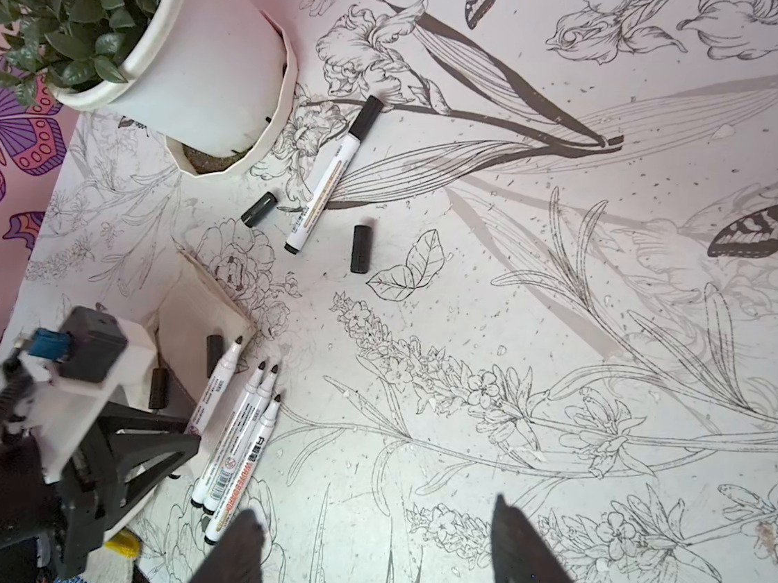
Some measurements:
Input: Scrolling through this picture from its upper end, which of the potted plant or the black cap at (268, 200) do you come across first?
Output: the potted plant
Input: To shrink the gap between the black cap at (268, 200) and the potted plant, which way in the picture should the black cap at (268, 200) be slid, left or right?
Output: left
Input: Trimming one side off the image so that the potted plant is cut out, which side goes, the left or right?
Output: left
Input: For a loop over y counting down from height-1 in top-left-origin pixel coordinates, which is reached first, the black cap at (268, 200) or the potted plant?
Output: the black cap
